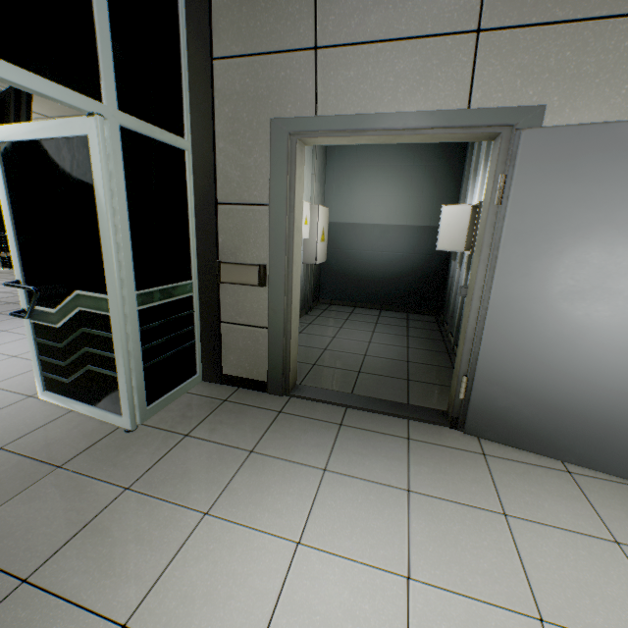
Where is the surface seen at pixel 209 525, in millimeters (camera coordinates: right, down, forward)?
(-515, 1043, 1549)

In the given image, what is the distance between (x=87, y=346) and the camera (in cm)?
221

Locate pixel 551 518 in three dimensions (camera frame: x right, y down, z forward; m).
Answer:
(1.27, 1.10, 1.68)

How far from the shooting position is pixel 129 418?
7.17 ft

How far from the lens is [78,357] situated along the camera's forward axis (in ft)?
7.44

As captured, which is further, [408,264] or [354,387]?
[408,264]

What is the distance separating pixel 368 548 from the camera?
1.48m

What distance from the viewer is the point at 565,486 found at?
1.91 meters

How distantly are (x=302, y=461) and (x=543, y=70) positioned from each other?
108 inches

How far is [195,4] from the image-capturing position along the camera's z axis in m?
2.22

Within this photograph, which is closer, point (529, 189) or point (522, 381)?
point (529, 189)

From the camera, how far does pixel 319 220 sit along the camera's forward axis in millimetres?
4930

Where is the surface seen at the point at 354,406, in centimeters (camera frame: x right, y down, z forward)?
(34, 78, 263)

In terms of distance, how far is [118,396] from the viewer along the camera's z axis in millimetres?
2207

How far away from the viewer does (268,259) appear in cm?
254

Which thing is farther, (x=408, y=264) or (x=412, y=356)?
(x=408, y=264)

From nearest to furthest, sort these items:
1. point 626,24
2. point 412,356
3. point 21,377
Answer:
point 626,24
point 21,377
point 412,356

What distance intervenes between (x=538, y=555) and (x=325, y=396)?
1646mm

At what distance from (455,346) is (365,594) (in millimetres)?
3219

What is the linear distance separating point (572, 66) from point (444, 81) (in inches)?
26.3

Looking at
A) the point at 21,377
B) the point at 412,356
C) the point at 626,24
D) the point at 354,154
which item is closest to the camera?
the point at 626,24

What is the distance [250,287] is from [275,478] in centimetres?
147

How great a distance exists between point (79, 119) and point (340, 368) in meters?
2.84
